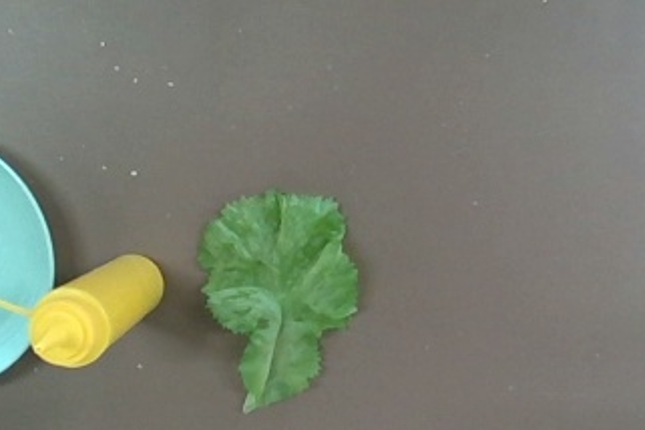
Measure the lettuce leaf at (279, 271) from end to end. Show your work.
Physical span ≈ 14.3 cm
Edge pixels: (255, 198), (315, 377)
Apparent span = √((315 - 255)² + (377 - 198)²) = 189 px
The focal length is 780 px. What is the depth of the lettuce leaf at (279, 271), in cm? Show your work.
Depth = focal length · physical span / apparent span = 780 · 14.3 / 189 = 59.0 cm
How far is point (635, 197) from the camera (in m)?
0.574
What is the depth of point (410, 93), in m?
0.567
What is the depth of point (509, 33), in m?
0.558
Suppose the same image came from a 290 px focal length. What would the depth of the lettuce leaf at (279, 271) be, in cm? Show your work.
Depth = focal length · physical span / apparent span = 290 · 14.3 / 189 = 21.9 cm
